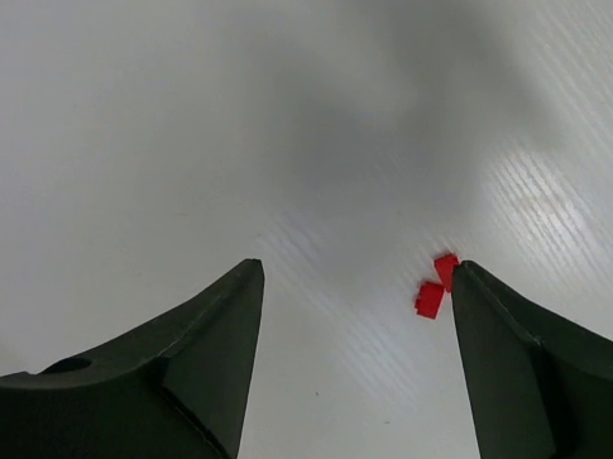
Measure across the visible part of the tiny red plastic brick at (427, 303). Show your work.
Actual size ≈ 1.8 cm
Endpoints: (423, 317), (434, 283)
Size in the image = √((434 − 423)² + (317 − 283)²) = 36 px
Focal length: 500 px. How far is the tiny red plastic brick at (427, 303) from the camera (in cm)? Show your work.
Depth = focal length × actual size ÷ size in the image = 500 × 1.8 ÷ 36 = 25.0 cm
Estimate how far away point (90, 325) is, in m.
0.286
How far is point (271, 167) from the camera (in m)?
0.246
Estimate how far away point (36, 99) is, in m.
0.256
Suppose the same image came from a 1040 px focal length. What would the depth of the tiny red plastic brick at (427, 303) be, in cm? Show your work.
Depth = focal length × actual size ÷ size in the image = 1040 × 1.8 ÷ 36 = 52.0 cm
